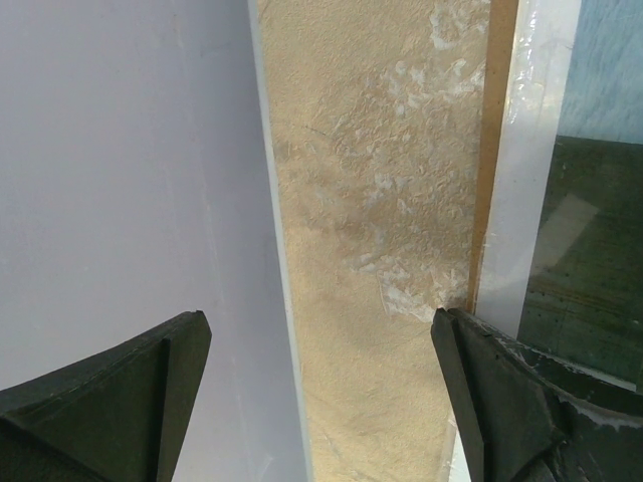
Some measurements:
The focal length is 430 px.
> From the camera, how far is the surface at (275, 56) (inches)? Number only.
6.4
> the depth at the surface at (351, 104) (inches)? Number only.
5.9
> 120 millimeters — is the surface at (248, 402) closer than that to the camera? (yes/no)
no
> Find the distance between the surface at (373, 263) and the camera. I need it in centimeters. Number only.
16.2
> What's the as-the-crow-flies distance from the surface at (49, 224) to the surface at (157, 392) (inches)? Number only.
3.4
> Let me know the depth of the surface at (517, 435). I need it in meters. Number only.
0.086
